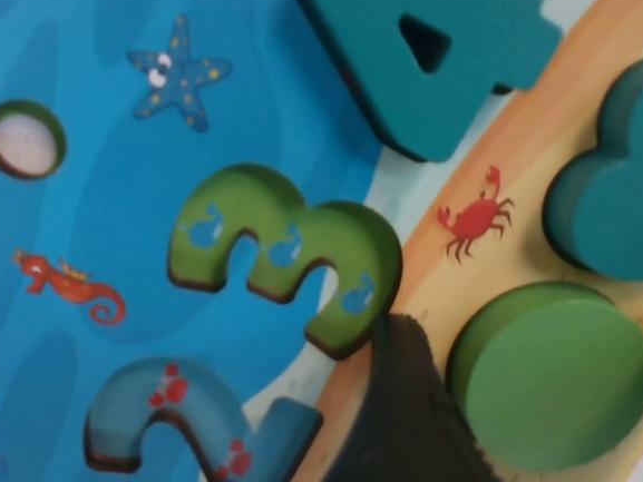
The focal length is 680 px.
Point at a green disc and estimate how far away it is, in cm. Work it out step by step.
Location: (556, 375)
Edges: (508, 292), (599, 456)
Span in pixels = √((599 − 508)² + (456 − 292)²) = 188 px
Actual span ≈ 3.6 cm
Depth = focal length × actual span / span in pixels = 680 × 3.6 / 188 = 13.0 cm
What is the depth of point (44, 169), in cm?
11.4
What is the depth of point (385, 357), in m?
0.10
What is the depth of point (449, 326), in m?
0.12
